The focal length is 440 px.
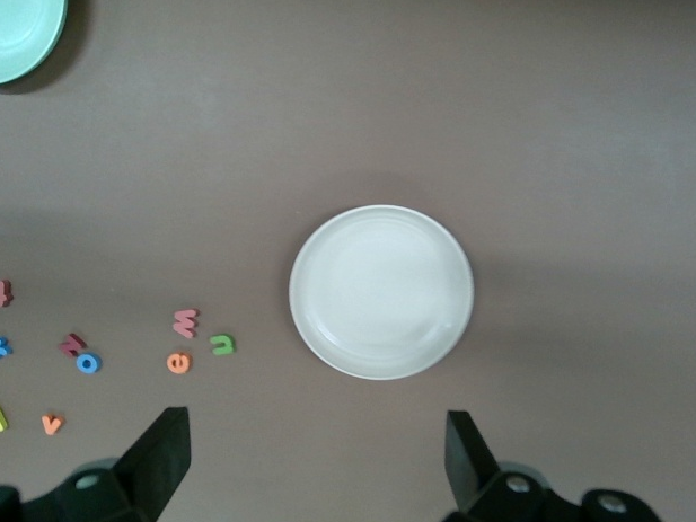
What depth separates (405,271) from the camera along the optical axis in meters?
0.489

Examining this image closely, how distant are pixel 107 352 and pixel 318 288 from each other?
275mm

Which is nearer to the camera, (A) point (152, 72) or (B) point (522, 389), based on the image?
(A) point (152, 72)

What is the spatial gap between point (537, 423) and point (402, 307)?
225 millimetres

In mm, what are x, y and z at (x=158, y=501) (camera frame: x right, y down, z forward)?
(-55, 70, 126)

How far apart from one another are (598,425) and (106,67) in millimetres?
698

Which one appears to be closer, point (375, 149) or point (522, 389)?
point (375, 149)

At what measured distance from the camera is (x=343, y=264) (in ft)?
1.608

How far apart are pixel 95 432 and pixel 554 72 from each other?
686 millimetres

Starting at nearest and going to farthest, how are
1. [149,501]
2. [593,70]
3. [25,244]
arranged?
[149,501], [593,70], [25,244]

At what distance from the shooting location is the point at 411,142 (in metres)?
0.468

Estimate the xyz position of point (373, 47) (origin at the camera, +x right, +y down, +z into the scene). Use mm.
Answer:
(27, -221, 450)

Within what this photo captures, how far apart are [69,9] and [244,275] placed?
332mm

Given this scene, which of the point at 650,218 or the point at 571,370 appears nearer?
the point at 650,218

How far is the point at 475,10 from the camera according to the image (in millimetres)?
440

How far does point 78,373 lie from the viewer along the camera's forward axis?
53.7 cm

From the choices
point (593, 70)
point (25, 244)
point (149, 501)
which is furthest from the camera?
point (25, 244)

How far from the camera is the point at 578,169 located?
46.7 cm

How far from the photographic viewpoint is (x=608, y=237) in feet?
1.577

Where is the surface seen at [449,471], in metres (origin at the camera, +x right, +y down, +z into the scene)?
(0.033, 0.068, 0.140)

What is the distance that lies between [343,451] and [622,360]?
0.353 metres

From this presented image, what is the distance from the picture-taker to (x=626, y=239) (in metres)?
0.480

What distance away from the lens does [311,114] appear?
1.527ft
